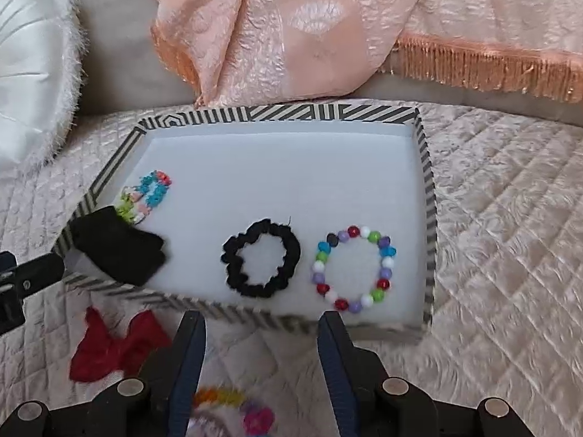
Q: Suppose the image is mirrored across its horizontal midline. Is the red bow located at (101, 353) then right or left of centre?
A: left
Q: If a printer prints this photo starting from its bottom edge, which of the black scrunchie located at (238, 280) or the red bow gets printed first?
A: the red bow
Q: In this photo, which edge of the red bow faces toward the black scrunchie: left or right?
A: right
